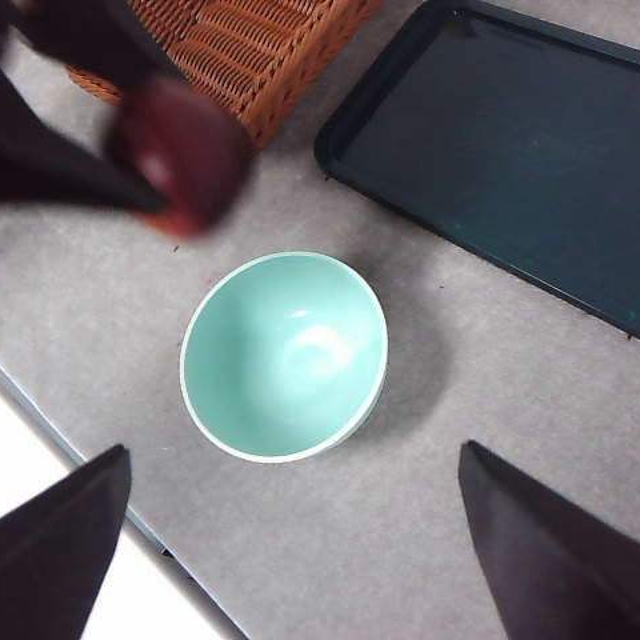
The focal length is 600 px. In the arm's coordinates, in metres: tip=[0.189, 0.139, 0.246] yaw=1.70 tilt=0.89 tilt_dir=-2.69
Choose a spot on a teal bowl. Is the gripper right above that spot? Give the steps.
Teal bowl: at (286, 350)
Where the gripper would land: (448, 556)
Gap right in the image ≈ -0.088 m
Gap up in the image ≈ 0.123 m
Image right, in the arm's axes = (cos(yaw), sin(yaw)) = (cos(1.70), sin(1.70)) = (-0.129, 0.992)
Image up, in the arm's axes = (-sin(yaw), cos(yaw)) = (-0.992, -0.129)
Move = gap right · image right + gap up · image up = -0.088 · (-0.129, 0.992) + 0.123 · (-0.992, -0.129) = (-0.111, -0.103) m
New position = tip + move = (0.189, 0.139) + (-0.111, -0.103) = (0.078, 0.036) m
Distance to move = √((-0.111)² + (-0.103)²) = 0.151 m
Lined up (within 0.02 m)? 0.151 ≥ 0.02, so no
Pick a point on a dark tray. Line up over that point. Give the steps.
Dark tray: at (546, 146)
Where the gripper would land: (448, 556)
Gap right in the image ≈ 0.086 m
Gap up in the image ≈ 0.236 m
Image right, in the arm's axes = (cos(yaw), sin(yaw)) = (cos(1.70), sin(1.70)) = (-0.129, 0.992)
Image up, in the arm's axes = (-sin(yaw), cos(yaw)) = (-0.992, -0.129)
Move = gap right · image right + gap up · image up = 0.086 · (-0.129, 0.992) + 0.236 · (-0.992, -0.129) = (-0.245, 0.055) m
New position = tip + move = (0.189, 0.139) + (-0.245, 0.055) = (-0.056, 0.194) m
Distance to move = √((-0.245)² + 0.055²) = 0.251 m
Lined up before the move (within 0.02 m)? 0.251 ≥ 0.02, so no
